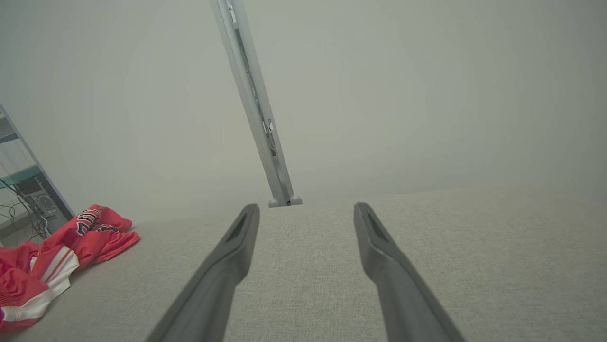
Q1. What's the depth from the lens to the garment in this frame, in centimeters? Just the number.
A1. 36.0

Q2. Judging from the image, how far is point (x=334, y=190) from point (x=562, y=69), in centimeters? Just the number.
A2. 60.2

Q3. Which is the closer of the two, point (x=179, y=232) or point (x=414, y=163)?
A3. point (x=179, y=232)

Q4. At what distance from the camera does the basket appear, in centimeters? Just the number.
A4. no basket in view

